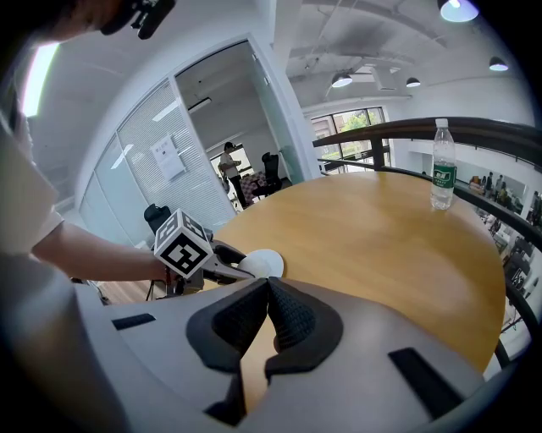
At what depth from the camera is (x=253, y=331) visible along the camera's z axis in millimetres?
77

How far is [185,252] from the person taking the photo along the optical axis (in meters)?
0.163

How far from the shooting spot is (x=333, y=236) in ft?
1.011

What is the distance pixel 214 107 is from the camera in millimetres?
3014

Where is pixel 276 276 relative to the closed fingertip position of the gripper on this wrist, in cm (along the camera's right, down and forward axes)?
(2.1, 8.0, 14.9)

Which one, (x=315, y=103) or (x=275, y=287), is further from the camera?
(x=315, y=103)

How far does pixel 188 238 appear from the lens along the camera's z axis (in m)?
0.161

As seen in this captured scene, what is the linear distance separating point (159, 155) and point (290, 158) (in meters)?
1.600

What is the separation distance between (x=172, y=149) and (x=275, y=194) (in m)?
1.303

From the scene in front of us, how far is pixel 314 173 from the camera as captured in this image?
4.105 ft

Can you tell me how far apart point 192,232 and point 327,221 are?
353 mm

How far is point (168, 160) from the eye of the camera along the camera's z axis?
117.0 cm

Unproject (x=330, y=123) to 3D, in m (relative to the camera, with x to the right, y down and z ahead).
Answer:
(2.197, -3.265, 3.814)

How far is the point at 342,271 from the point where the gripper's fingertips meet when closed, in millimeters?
192

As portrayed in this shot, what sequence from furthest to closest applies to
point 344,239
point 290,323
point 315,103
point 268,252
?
point 315,103
point 268,252
point 344,239
point 290,323

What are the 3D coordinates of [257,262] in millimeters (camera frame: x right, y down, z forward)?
(-32, 119, 299)

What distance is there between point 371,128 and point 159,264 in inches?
37.78

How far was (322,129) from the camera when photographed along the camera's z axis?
3914 millimetres

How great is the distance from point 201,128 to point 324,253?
15.086 feet

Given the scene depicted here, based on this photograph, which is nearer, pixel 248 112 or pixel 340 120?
pixel 248 112

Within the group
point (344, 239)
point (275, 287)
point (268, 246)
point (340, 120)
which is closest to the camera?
point (275, 287)

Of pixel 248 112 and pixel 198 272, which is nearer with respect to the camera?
pixel 198 272

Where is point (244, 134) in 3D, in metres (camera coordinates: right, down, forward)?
(-0.807, -2.515, 3.601)

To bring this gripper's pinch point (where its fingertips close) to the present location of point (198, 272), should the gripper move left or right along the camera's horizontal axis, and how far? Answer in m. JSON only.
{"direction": "left", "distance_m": 0.113}

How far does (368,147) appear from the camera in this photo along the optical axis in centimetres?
402.8

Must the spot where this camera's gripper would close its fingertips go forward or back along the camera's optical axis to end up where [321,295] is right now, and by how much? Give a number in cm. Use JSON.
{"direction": "back", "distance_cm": 3.5}

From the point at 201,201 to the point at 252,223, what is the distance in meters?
1.121
